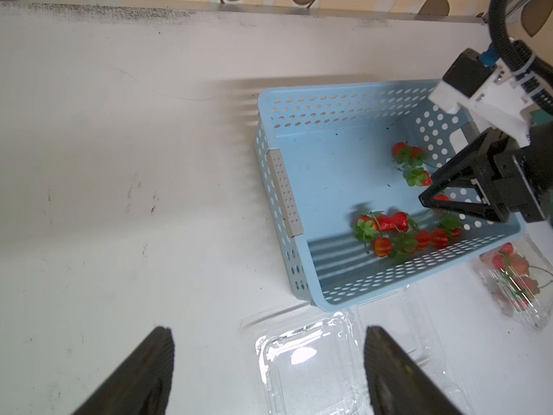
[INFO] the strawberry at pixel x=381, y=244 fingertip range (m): 0.277
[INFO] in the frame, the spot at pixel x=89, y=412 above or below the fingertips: below
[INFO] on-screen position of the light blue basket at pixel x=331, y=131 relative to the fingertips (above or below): above
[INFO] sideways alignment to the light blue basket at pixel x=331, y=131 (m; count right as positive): +0.089
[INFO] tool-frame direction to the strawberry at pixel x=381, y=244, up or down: down
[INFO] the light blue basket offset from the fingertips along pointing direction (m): 0.321
